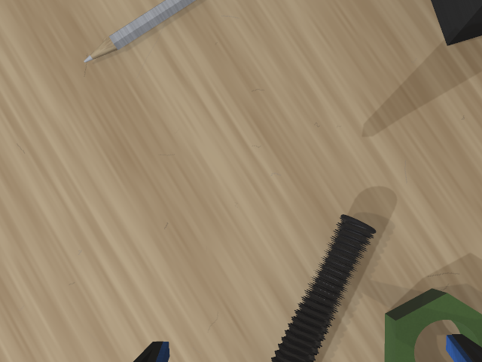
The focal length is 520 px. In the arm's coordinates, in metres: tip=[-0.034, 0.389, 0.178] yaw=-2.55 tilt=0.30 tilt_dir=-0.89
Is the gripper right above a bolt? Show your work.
Bolt: at (324, 293)
Where the gripper would land: (295, 302)
Error right in the picture ≈ 0.011 m
Error up in the picture ≈ 0.005 m
Picture right, in the arm's axes = (cos(yaw), sin(yaw)) = (cos(-2.55), sin(-2.55)) = (-0.830, -0.558)
Picture up, in the arm's axes = (-sin(yaw), cos(yaw)) = (0.558, -0.830)
Move = error right · picture right + error up · picture up = 0.011 · (-0.830, -0.558) + 0.005 · (0.558, -0.830) = (-0.006, -0.010) m
Goal = tip + move = (-0.034, 0.389) + (-0.006, -0.010) = (-0.040, 0.379) m
Length of the move = √((-0.006)² + (-0.010)²) = 0.012 m
Lined up (within 0.02 m)? 0.012 < 0.02, so yes
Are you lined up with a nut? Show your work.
Nut: at (428, 311)
Where the gripper would land: (295, 302)
Error right in the picture ≈ 0.049 m
Error up in the picture ≈ -0.003 m
Picture right, in the arm's axes = (cos(yaw), sin(yaw)) = (cos(-2.55), sin(-2.55)) = (-0.830, -0.558)
Picture up, in the arm's axes = (-sin(yaw), cos(yaw)) = (0.558, -0.830)
Move = error right · picture right + error up · picture up = 0.049 · (-0.830, -0.558) + (-0.003) · (0.558, -0.830) = (-0.042, -0.025) m
Goal = tip + move = (-0.034, 0.389) + (-0.042, -0.025) = (-0.076, 0.364) m
Length of the move = √((-0.042)² + (-0.025)²) = 0.049 m
Lined up (within 0.02 m)? 0.049 ≥ 0.02, so no
